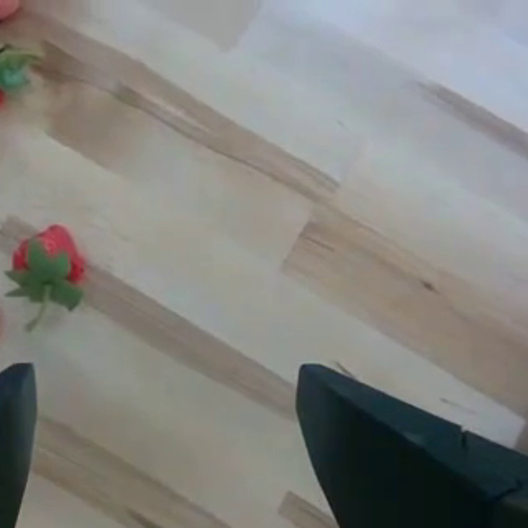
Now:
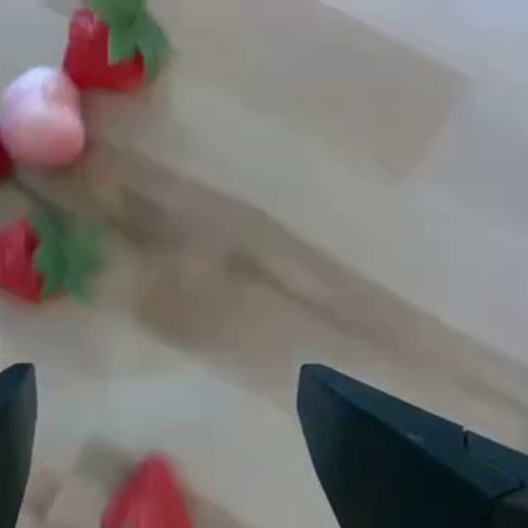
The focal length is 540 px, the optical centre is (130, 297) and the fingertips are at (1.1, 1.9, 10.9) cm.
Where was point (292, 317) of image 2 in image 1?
[162, 133]
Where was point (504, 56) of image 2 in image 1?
out of view
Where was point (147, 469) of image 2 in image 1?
[49, 230]
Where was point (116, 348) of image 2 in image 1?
[33, 151]
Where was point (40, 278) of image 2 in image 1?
out of view
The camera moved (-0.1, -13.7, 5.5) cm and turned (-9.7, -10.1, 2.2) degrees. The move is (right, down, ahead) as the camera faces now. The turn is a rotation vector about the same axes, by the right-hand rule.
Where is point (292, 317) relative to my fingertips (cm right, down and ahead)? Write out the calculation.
Match in image 1: (162, 133)
Lens distortion: small
Corrected for the turn = (162, 133) rotated by (9.7, 10.1, -2.2) degrees = (257, 17)
Shift in y = 17 - 317 = -300 px
Pixels from centre = 17 - 297 = -280 px
Depth = (focal length × move down - pixels from centre × move ahead) / shift = (540 × (-13.7) - (-280) × 5.5) / (-300) = (-7398 - (-1540)) / (-300) = -5858 / (-300) = 19.5 cm
Right of the camera = (x - centre x) × depth / focal length = (292 - 130) × 19.5 / 540 = 5.8 cm
Down from the camera = (y - centre y) × depth / focal length = (317 - 297) × 19.5 / 540 = 0.7 cm
Offset = (right, down, depth) - fingertips = (5.8, 0.7, 19.5) - (1.1, 1.9, 10.9) = (4.7, -1.2, 8.6) cm
Would the fingertips close on that exact spot? no
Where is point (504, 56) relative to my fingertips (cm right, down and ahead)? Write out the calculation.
Match in image 1: out of view, so can't triangulate
Depth ≈ 17.8 cm
Right of the camera ≈ 12.5 cm
Down from the camera ≈ -8.1 cm
Offset = (right, down, depth) - fingertips = (12.5, -8.1, 17.8) - (1.1, 1.9, 10.9) = (11.4, -10.0, 6.9) cm
Would the fingertips close on that exact spot? no
